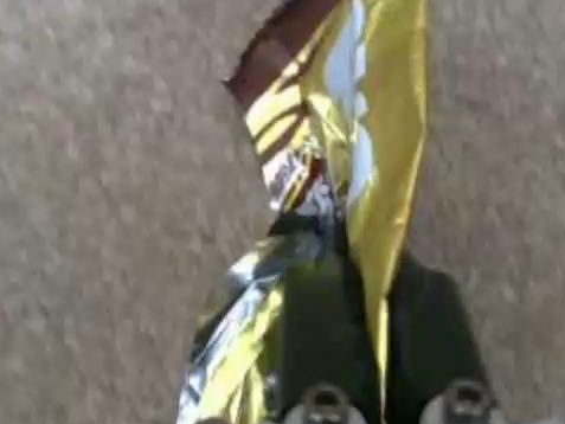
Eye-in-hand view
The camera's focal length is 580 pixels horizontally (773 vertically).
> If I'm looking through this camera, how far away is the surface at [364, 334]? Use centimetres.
approx. 10.8 centimetres
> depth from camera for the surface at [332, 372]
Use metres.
approx. 0.100 metres
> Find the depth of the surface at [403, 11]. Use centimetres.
approx. 11.9 centimetres
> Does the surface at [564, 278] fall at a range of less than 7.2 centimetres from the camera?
no
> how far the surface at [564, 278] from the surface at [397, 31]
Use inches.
approx. 2.2 inches
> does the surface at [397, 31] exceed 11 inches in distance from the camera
no
